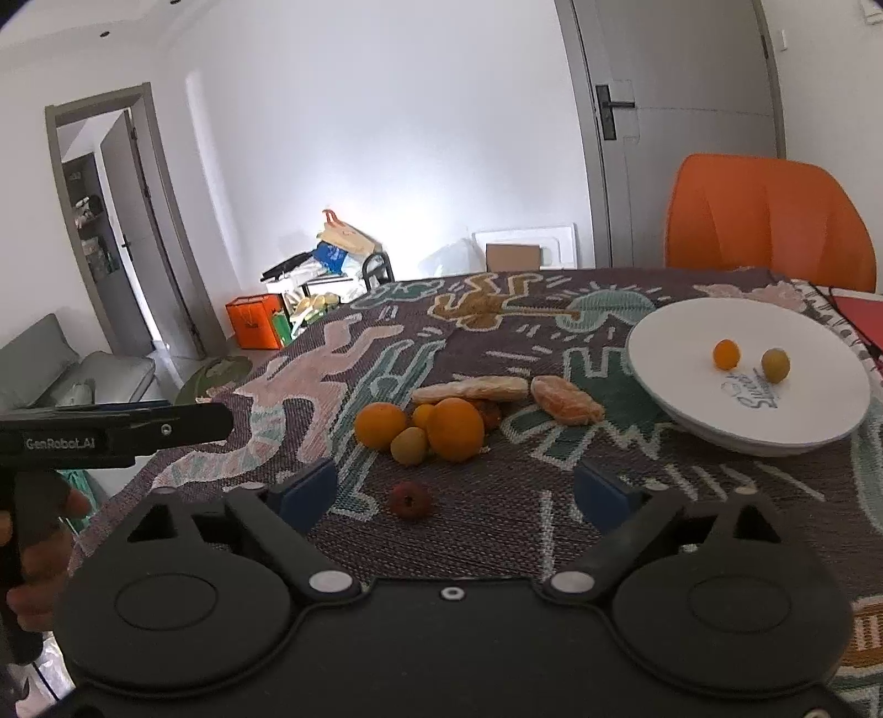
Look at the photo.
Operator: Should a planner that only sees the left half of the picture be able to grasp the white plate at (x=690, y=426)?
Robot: no
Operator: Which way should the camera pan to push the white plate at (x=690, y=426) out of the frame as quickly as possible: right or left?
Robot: left
